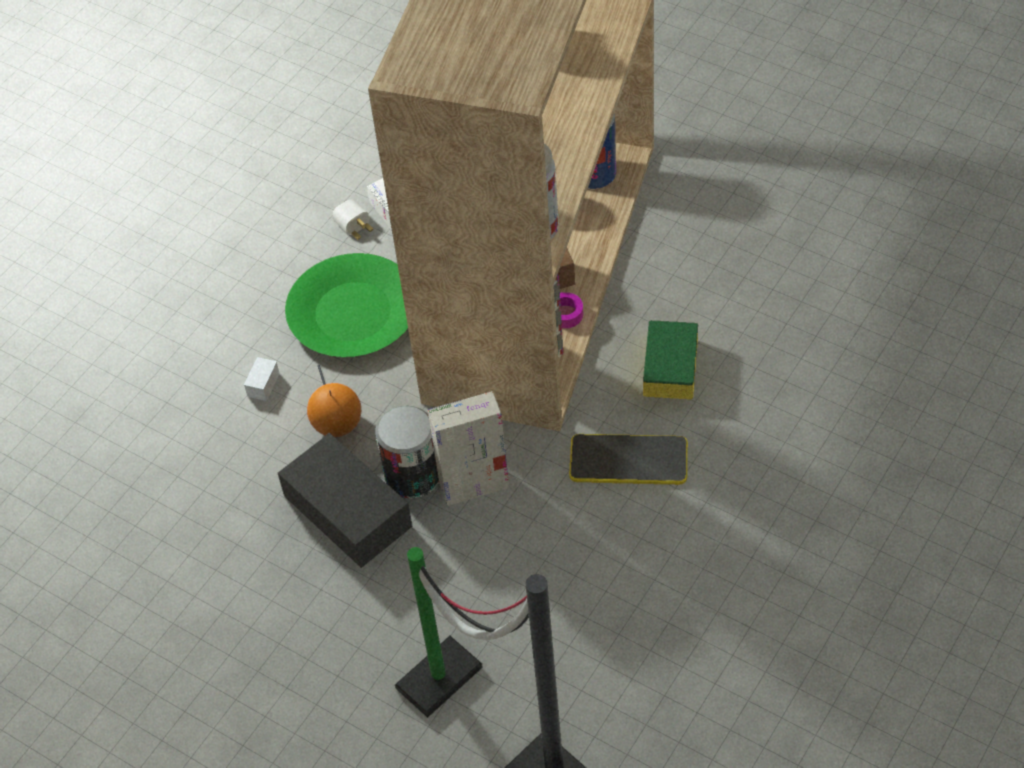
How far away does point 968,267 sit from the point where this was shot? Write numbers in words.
Two hundred fifty-eight centimetres.
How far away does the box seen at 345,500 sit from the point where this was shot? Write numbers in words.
Two hundred thirty-four centimetres.
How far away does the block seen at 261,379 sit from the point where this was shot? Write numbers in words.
Two hundred fifty centimetres.
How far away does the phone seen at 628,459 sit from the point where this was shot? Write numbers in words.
Two hundred forty-one centimetres.
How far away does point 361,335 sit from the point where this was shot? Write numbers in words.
Two hundred fifty-six centimetres.
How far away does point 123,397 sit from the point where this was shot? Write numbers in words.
Two hundred fifty-three centimetres.
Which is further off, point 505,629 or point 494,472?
Point 494,472.
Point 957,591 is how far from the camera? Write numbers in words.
Two hundred twenty-seven centimetres.
